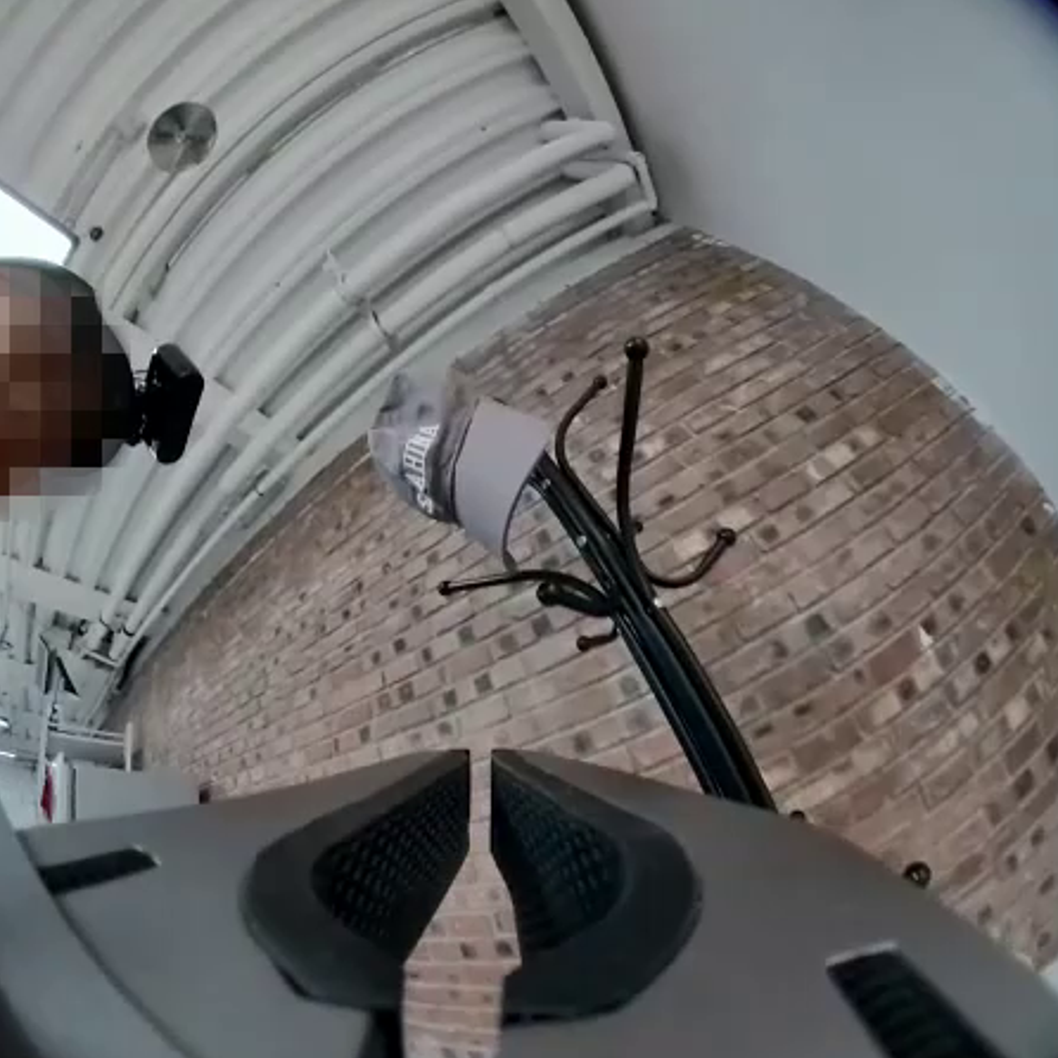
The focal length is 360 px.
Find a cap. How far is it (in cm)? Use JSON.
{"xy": [461, 454], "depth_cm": 29.4}
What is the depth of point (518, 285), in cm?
106.8
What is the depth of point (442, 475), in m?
0.306
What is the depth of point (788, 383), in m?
0.629
